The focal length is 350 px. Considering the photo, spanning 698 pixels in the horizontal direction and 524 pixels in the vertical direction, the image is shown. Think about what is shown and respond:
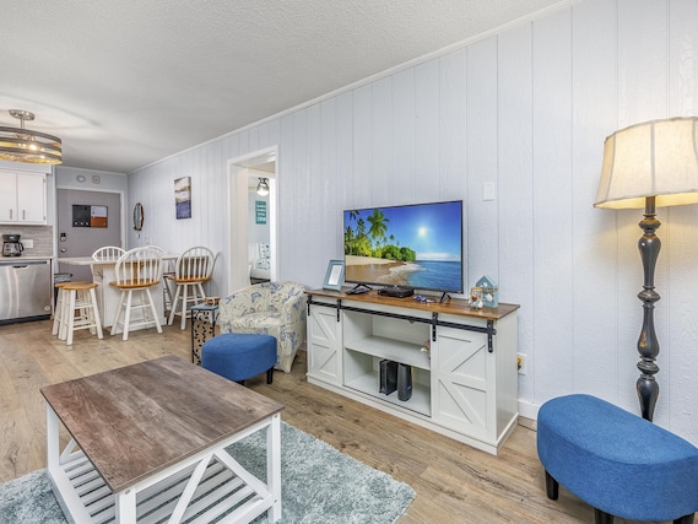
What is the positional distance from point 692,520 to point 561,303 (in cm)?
103

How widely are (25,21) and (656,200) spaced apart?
3646 millimetres

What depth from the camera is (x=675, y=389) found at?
1679 millimetres

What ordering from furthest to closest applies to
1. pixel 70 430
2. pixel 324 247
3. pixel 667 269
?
pixel 324 247 → pixel 667 269 → pixel 70 430

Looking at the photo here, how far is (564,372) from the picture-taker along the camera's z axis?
1.99 meters

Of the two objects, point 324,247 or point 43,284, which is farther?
point 43,284

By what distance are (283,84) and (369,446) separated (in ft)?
9.27

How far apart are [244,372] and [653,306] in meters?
2.40

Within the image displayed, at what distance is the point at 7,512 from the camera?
144 cm

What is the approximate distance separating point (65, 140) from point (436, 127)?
473cm

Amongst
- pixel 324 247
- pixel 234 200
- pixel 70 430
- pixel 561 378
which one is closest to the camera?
pixel 70 430

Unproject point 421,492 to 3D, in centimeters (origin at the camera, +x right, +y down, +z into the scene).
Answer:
(32, 103, 154)

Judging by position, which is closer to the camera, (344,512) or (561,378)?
(344,512)

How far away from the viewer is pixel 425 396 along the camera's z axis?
7.59ft

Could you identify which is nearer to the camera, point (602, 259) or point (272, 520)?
point (272, 520)

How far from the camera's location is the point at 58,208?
6077 millimetres

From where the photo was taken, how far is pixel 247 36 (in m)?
2.27

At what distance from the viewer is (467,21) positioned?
2094 millimetres

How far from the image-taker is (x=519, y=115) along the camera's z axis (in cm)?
210

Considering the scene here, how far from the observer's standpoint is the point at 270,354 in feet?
8.83

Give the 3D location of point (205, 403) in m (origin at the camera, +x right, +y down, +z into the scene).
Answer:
(-0.60, 0.59, 1.46)

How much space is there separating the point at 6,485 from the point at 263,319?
1704mm

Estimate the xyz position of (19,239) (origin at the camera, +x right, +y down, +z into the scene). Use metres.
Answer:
(-4.90, -0.33, 5.21)
